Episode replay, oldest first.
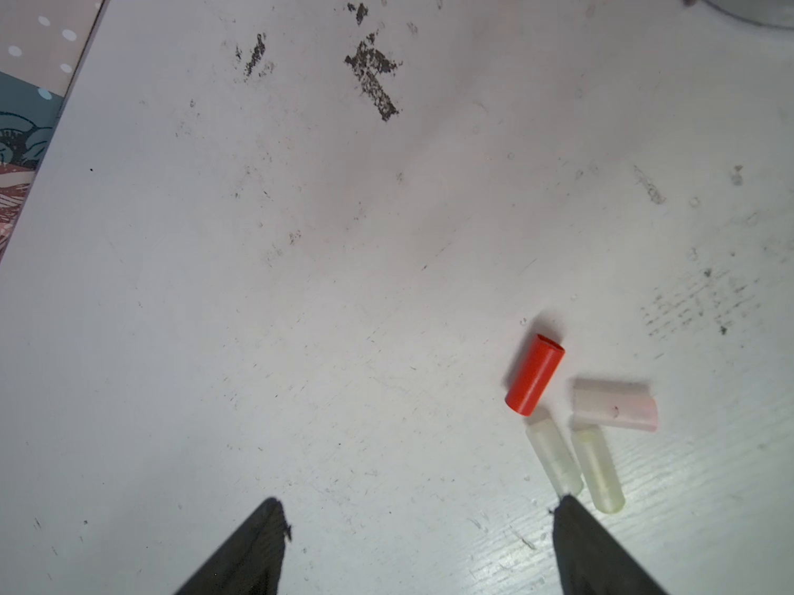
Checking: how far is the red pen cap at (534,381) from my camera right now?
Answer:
18.3 cm.
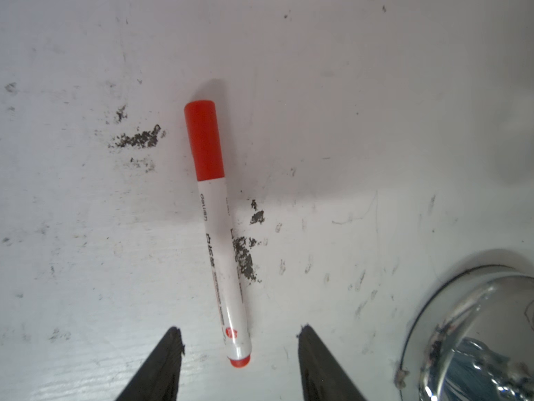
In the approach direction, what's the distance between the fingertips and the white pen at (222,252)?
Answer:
4.6 cm.
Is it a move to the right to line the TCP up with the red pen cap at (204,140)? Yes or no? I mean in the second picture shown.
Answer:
No.
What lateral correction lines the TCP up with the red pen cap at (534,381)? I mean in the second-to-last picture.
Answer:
Right: 6.1 cm.
